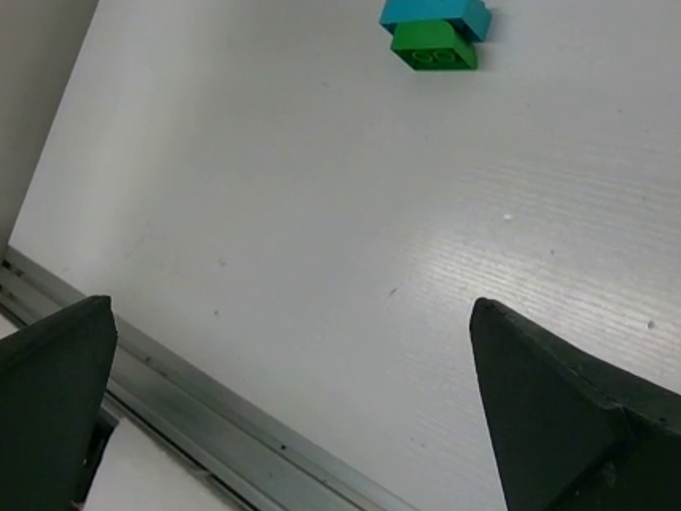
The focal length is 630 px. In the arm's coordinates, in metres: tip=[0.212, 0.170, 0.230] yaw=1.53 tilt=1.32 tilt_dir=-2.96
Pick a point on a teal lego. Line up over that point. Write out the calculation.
Teal lego: at (457, 7)
Spot straight below the gripper: (589, 395)
Gap right in the picture ≈ -0.031 m
Gap up in the picture ≈ 0.225 m
Picture right, in the arm's axes = (cos(yaw), sin(yaw)) = (cos(1.53), sin(1.53)) = (0.041, 0.999)
Picture up, in the arm's axes = (-sin(yaw), cos(yaw)) = (-0.999, 0.041)
Move = gap right · picture right + gap up · picture up = -0.031 · (0.041, 0.999) + 0.225 · (-0.999, 0.041) = (-0.226, -0.022) m
Goal = tip + move = (0.212, 0.170) + (-0.226, -0.022) = (-0.014, 0.148) m
Length of the move = √((-0.226)² + (-0.022)²) = 0.227 m
Lined up to begin with (within 0.02 m)? 0.227 ≥ 0.02, so no
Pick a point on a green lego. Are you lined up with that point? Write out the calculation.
Green lego: at (430, 45)
Spot straight below the gripper: (589, 395)
Gap right in the picture ≈ -0.051 m
Gap up in the picture ≈ 0.207 m
Picture right, in the arm's axes = (cos(yaw), sin(yaw)) = (cos(1.53), sin(1.53)) = (0.041, 0.999)
Picture up, in the arm's axes = (-sin(yaw), cos(yaw)) = (-0.999, 0.041)
Move = gap right · picture right + gap up · picture up = -0.051 · (0.041, 0.999) + 0.207 · (-0.999, 0.041) = (-0.209, -0.042) m
Goal = tip + move = (0.212, 0.170) + (-0.209, -0.042) = (0.003, 0.128) m
Length of the move = √((-0.209)² + (-0.042)²) = 0.213 m
Lined up (within 0.02 m)? 0.213 ≥ 0.02, so no
